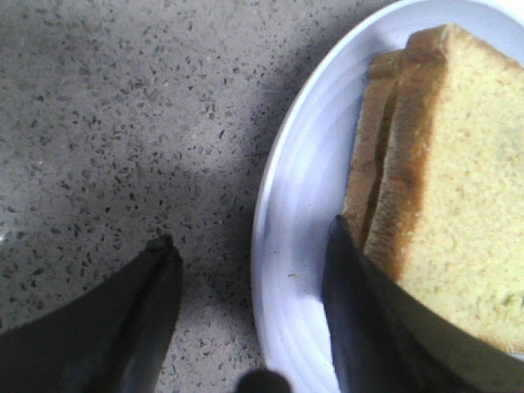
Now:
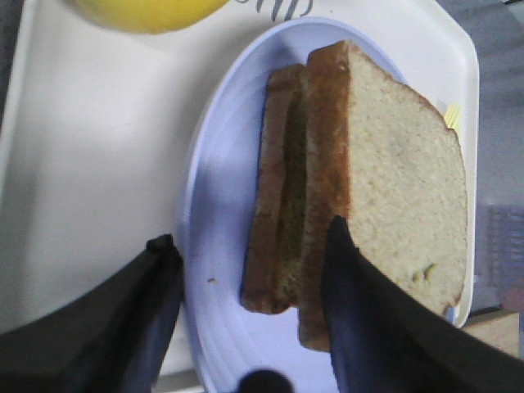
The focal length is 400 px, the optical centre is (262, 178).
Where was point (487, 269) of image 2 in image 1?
out of view
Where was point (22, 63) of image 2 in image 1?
out of view
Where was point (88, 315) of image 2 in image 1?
on the gripper
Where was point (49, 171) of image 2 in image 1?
out of view
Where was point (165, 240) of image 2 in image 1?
on the gripper
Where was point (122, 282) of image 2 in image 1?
on the gripper
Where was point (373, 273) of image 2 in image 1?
on the gripper
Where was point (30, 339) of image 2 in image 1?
on the gripper
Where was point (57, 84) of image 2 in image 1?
out of view
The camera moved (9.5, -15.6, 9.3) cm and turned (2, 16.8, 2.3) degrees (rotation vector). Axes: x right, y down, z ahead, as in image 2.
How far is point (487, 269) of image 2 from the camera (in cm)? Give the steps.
Match in image 1: out of view, so can't triangulate
Depth ≈ 45.4 cm
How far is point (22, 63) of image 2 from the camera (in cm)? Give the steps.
Match in image 1: out of view, so can't triangulate
Depth ≈ 13.9 cm
